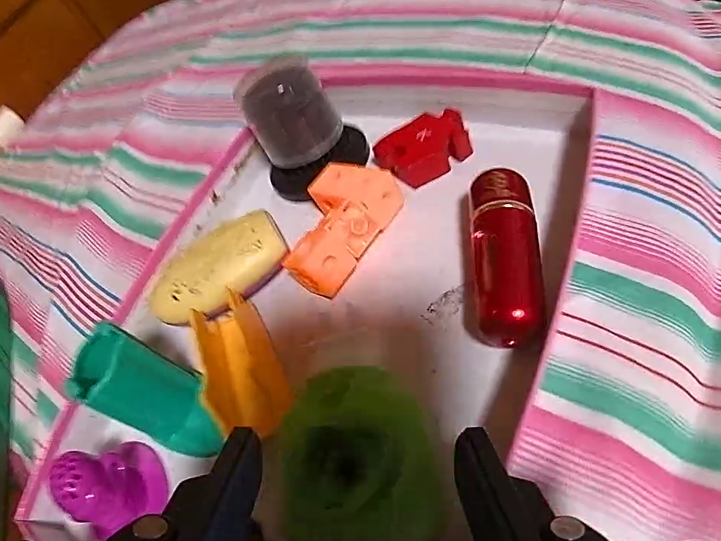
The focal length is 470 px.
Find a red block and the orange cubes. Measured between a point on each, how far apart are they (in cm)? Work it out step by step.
Red block: at (424, 147), depth ~ 21.3 cm
Orange cubes: at (344, 231), depth ~ 19.7 cm
Gap in the image plane ~ 5.8 cm
Depth gap = 21.3 - 19.7 = 1.6 cm
Total distance = sqrt(gap in the image plane**2 + depth gap**2) = sqrt(5.8**2 + 1.6**2) = 6.0 cm
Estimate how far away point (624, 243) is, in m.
0.171
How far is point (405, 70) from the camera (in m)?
0.275
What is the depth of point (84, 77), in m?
0.561
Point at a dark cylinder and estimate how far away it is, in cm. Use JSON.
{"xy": [291, 116], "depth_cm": 20.8}
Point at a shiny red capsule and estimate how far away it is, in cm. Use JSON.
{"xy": [504, 262], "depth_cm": 15.7}
